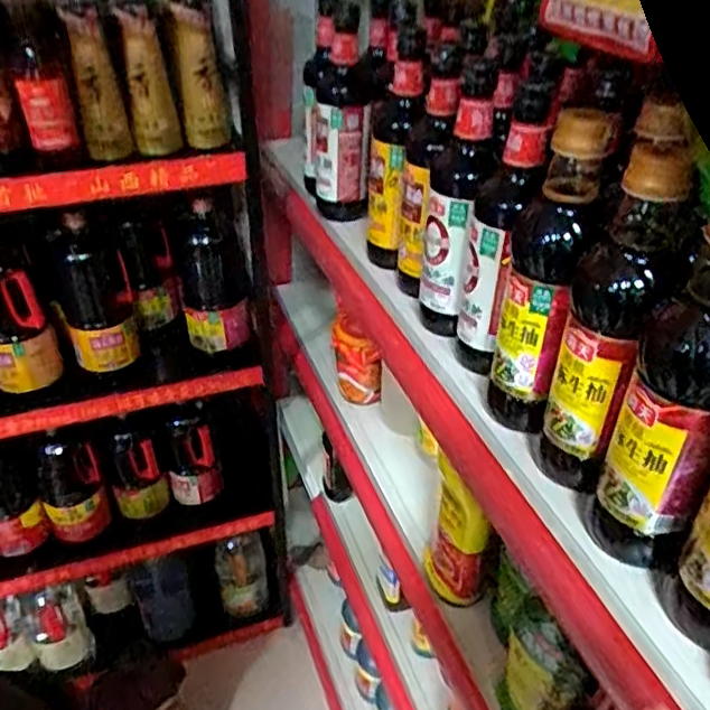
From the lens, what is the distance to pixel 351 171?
920 millimetres

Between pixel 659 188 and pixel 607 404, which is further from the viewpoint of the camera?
pixel 607 404

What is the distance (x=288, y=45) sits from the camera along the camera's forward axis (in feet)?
3.87

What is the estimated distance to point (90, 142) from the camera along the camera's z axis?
1.09 metres

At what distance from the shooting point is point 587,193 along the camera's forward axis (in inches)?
19.62

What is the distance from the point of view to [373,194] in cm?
82.2

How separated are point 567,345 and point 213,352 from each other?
2.713 feet

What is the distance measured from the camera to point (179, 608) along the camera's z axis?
5.244 feet

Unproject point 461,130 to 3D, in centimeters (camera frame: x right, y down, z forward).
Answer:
(9.8, -20.6, 62.4)

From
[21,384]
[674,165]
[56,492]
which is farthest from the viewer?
[56,492]

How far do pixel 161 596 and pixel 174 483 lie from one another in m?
0.41

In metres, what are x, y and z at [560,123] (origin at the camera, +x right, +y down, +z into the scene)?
(0.144, -0.162, 0.477)

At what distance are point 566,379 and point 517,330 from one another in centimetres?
6.6

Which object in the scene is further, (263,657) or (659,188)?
(263,657)

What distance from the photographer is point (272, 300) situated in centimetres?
133.0

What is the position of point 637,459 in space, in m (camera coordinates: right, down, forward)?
(0.186, 0.069, 0.447)

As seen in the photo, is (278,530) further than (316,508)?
Yes

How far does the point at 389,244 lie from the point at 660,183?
43.5 cm

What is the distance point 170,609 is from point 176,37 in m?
1.24

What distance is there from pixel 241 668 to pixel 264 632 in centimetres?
10.4

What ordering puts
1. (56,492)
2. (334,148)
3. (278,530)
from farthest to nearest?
(278,530), (56,492), (334,148)

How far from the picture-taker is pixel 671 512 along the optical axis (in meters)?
0.46

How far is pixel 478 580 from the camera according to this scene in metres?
0.78
